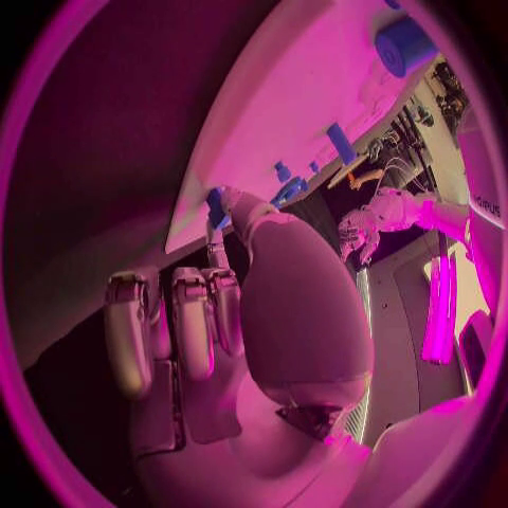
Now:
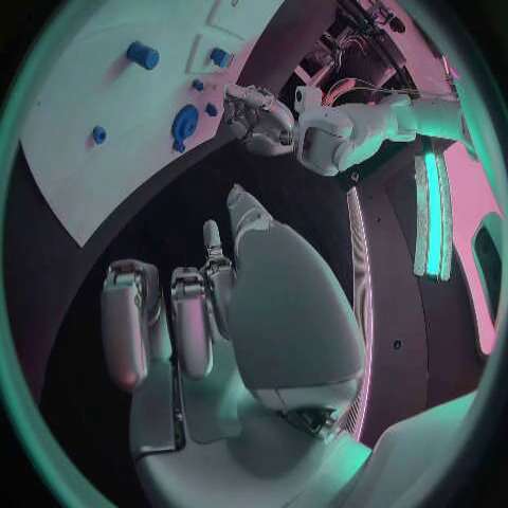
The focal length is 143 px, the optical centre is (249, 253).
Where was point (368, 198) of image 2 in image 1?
[377, 283]
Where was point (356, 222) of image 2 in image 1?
[362, 304]
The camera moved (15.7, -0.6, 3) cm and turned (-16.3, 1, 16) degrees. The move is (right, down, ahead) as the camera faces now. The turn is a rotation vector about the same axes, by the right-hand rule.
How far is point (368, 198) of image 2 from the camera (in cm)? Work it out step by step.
In image 1: (377, 283)
Lens distortion: too large to triangulate
Depth: about 191.9 cm
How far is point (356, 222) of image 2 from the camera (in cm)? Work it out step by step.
In image 1: (362, 304)
Lens distortion: too large to triangulate
Depth: about 187.8 cm
